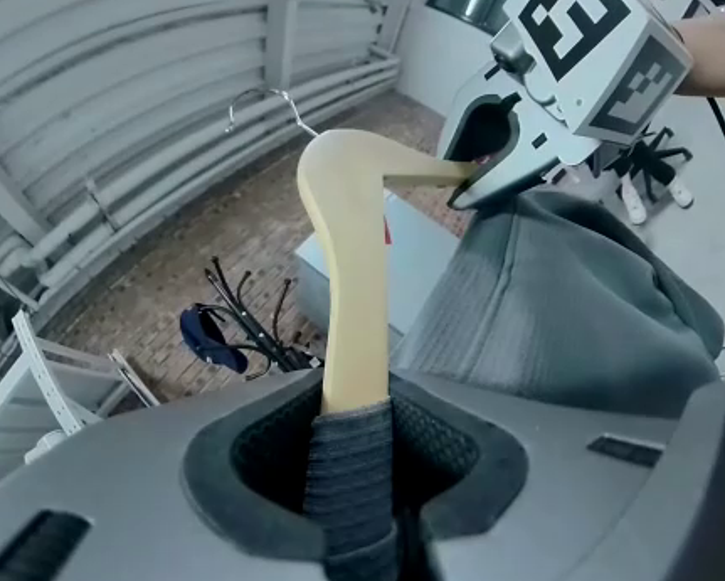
**Question:** For this image, determine the depth of pixel (x=251, y=347). [meters] Roughly is fine.
**Answer:** 0.74

**Question:** Now determine: pixel (x=150, y=184) or pixel (x=261, y=209), which is farther from the camera?
**Answer:** pixel (x=261, y=209)

**Question:** what depth is pixel (x=160, y=83) at
[meters] Roughly is fine.
**Answer:** 0.92

**Question:** Which one is closer to the lens, pixel (x=411, y=207) or pixel (x=335, y=122), in this image?
**Answer:** pixel (x=411, y=207)

